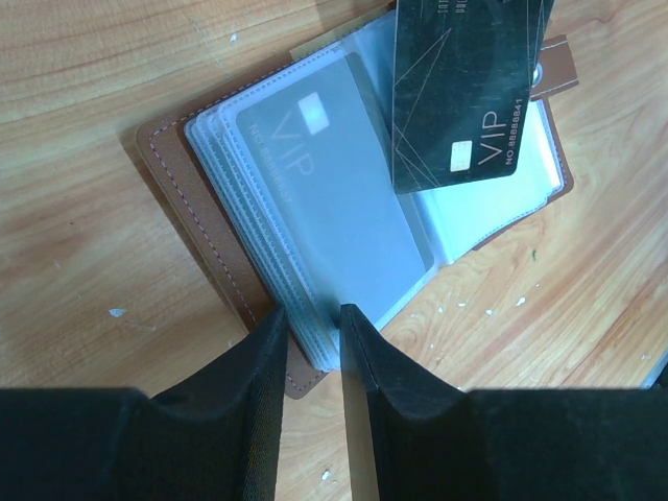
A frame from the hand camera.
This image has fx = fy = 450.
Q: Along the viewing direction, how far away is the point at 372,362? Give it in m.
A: Approximately 0.093 metres.
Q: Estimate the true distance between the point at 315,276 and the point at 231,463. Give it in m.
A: Somewhere around 0.092 metres.
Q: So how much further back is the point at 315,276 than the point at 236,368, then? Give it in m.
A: Roughly 0.056 metres farther from the camera.
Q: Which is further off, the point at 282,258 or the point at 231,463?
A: That's the point at 282,258.
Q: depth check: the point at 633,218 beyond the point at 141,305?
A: yes
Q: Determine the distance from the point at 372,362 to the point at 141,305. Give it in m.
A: approx 0.073 metres
